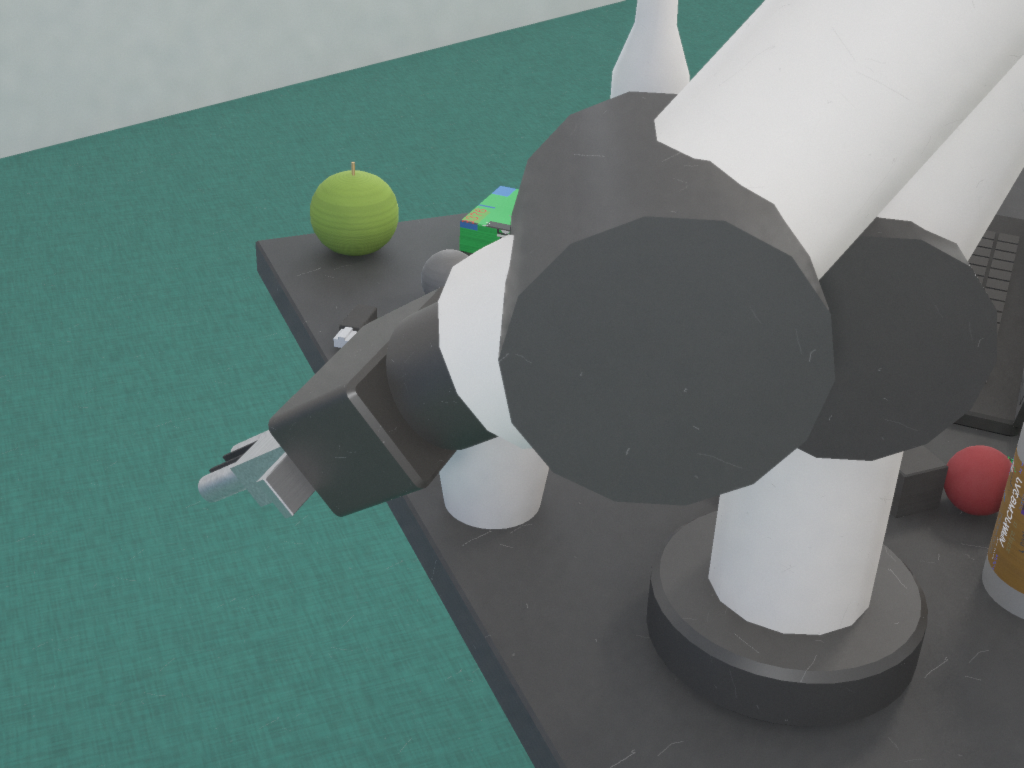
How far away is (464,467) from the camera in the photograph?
2.397 ft

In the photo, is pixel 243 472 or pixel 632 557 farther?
pixel 632 557

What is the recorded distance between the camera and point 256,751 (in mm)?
1778

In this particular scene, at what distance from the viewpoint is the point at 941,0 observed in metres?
0.43

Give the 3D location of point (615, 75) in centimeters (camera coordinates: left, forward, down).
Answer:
(-8.0, 102.6, -23.7)

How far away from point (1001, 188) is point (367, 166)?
314.2 cm

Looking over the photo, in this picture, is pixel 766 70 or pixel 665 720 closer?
pixel 766 70

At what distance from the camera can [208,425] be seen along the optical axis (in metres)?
2.46

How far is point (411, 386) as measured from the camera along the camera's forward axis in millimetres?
510

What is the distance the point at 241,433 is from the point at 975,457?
72.35 inches

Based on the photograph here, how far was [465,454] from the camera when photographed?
2.375 ft

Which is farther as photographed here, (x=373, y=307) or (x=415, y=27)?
(x=415, y=27)

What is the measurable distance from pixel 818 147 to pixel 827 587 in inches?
10.28

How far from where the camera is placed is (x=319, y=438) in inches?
20.92

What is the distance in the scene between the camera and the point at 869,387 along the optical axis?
0.55 m

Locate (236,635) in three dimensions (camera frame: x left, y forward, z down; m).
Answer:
(0.408, 1.971, 0.372)

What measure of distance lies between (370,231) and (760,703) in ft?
1.74

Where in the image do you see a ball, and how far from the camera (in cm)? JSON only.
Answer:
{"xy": [977, 479], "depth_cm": 75.9}
